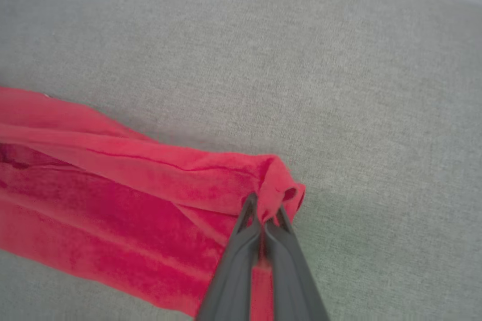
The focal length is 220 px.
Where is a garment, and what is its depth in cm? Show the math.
Pixel: (109, 204)
Endpoints: (98, 281), (138, 133)
Span in pixels = √((138 − 98)² + (281 − 133)²) = 153 px
Real span ≈ 11.5 cm
Distance = focal length × real span ÷ span in pixels = 220 × 11.5 ÷ 153 = 16.5 cm
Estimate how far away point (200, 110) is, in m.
0.192
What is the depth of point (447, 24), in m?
0.226
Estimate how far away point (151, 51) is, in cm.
21.1
